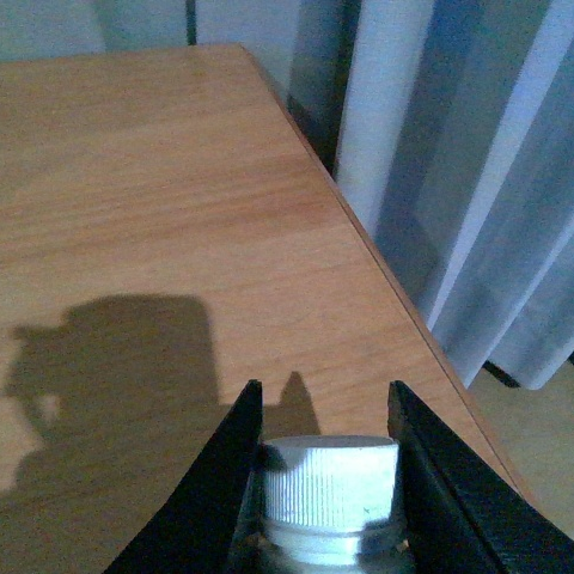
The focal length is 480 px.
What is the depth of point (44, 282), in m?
0.190
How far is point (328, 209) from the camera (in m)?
0.231
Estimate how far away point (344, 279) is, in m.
0.200
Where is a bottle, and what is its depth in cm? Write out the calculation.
Location: (330, 489)
Endpoints: (262, 505), (401, 505)
Size in pixels = 401 - 262 = 139 px
Real size ≈ 2.4 cm
Depth = focal length · real size / size in pixels = 480 · 2.4 / 139 = 8.3 cm
